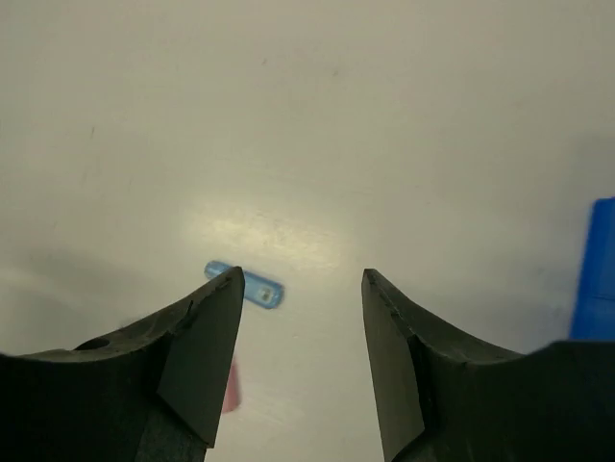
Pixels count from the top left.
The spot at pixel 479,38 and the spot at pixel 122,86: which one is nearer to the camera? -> The spot at pixel 479,38 is closest.
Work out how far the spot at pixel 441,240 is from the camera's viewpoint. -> Somewhere near 35.5 cm.
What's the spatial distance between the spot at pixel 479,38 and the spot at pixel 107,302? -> 48.2 cm
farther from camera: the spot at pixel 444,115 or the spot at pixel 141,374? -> The spot at pixel 444,115 is deeper.
